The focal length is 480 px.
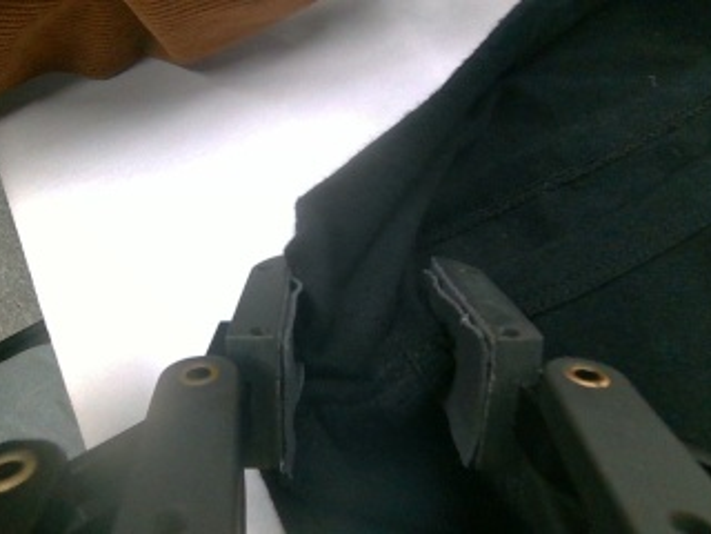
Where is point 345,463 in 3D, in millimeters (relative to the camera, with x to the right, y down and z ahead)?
(-2, 35, 87)

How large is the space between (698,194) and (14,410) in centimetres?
27.4

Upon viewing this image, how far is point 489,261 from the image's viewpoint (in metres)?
0.108

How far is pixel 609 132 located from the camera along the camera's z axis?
0.131 m

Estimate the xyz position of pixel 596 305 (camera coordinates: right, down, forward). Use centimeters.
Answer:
(4.8, 0.8, 9.9)

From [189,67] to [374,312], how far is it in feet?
0.417

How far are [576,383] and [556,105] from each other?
0.105m

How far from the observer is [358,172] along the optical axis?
12.1cm

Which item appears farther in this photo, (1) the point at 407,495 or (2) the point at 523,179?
(2) the point at 523,179

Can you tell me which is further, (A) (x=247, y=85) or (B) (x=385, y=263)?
(A) (x=247, y=85)

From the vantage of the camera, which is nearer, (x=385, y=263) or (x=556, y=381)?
(x=556, y=381)

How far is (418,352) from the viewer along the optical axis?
9.4cm

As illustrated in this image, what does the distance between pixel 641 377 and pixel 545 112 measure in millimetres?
82

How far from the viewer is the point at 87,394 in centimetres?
11.0

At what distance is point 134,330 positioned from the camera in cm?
12.0

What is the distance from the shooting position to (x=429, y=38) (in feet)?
0.585

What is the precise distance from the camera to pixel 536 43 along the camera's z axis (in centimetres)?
16.5

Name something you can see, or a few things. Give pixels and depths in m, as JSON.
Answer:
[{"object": "cloth", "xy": [572, 145], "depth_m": 0.128}]
